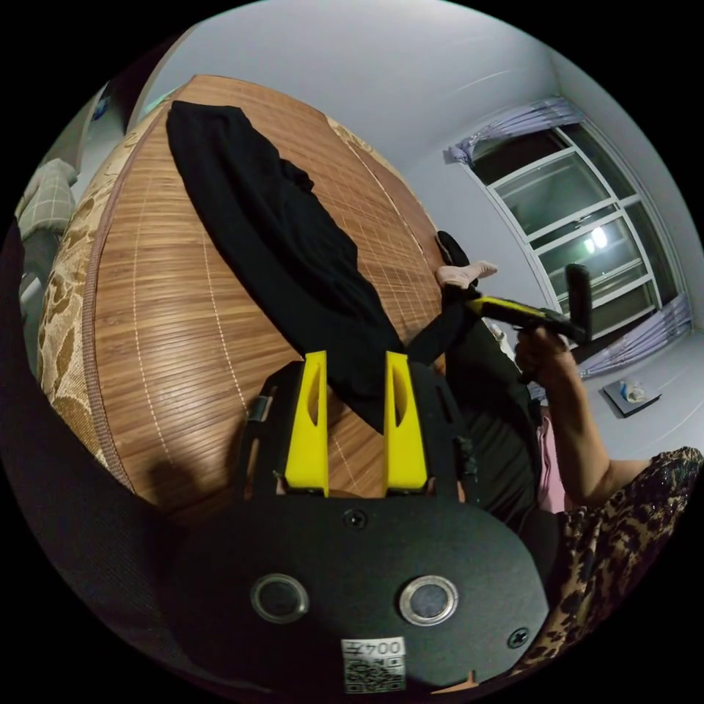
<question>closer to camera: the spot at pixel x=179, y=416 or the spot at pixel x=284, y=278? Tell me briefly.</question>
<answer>The spot at pixel x=179, y=416 sits closer.</answer>
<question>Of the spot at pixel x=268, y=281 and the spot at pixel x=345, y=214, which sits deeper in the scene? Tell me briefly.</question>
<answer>the spot at pixel x=345, y=214</answer>
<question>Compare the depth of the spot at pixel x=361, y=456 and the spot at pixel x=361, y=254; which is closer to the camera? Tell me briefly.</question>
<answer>Should be the spot at pixel x=361, y=456.</answer>
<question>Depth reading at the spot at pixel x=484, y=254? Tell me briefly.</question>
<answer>Estimated at 197 centimetres.</answer>
